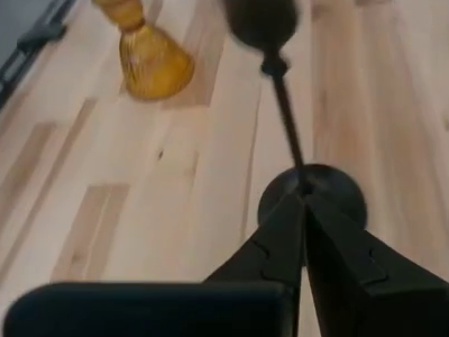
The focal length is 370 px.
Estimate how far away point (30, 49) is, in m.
0.429
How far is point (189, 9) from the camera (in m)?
0.414
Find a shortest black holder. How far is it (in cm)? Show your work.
Position in the image: (333, 185)
Edge pixels: (264, 193), (362, 197)
Apparent size = √((362 - 264)² + (197 - 193)²) = 98 px
True size ≈ 6.3 cm
Distance = focal length × true size / apparent size = 370 × 6.3 / 98 = 23.8 cm
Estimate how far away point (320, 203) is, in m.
0.097
